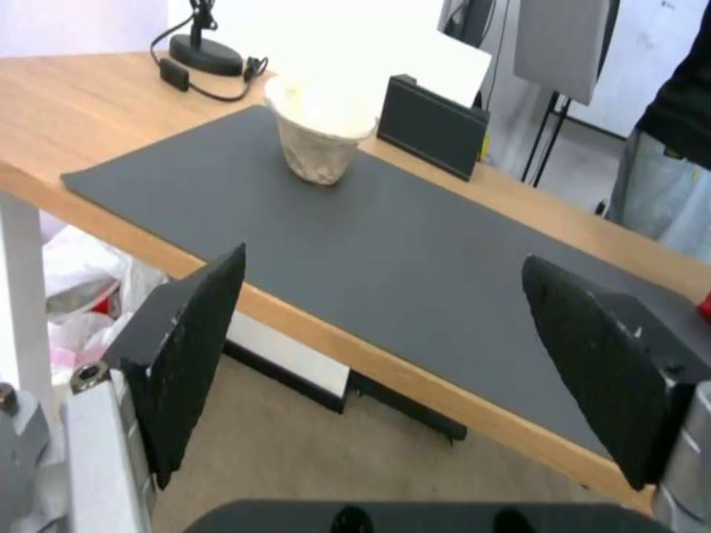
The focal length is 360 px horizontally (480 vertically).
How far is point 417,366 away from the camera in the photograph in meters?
0.295

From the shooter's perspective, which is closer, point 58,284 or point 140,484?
point 140,484

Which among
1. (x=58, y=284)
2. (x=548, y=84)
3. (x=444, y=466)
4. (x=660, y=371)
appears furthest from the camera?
(x=548, y=84)

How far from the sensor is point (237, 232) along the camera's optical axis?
0.353 meters

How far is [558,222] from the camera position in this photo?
0.672 meters

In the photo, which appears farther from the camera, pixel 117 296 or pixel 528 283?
pixel 117 296

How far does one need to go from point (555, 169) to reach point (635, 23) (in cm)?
84.1

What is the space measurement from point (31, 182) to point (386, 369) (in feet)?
1.144

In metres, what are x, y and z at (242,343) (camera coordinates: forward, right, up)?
(1.289, -0.400, -0.204)

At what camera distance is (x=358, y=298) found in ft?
1.101

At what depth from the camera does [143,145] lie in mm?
422

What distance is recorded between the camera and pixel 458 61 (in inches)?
28.31

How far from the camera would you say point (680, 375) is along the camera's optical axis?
7.4 centimetres

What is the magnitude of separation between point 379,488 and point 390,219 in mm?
841

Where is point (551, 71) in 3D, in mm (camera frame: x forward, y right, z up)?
(1818, 1003, 751)

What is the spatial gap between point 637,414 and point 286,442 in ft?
3.774

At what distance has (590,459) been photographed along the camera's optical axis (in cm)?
28.1

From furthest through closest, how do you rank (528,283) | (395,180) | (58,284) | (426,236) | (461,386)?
(58,284), (395,180), (426,236), (461,386), (528,283)

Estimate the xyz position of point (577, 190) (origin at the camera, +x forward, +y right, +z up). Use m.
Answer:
(2.871, 1.792, 0.467)

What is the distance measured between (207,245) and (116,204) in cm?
8.9

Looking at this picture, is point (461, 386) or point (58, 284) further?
point (58, 284)

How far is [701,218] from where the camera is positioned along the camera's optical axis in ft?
3.508

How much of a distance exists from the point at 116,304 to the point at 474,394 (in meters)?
0.869
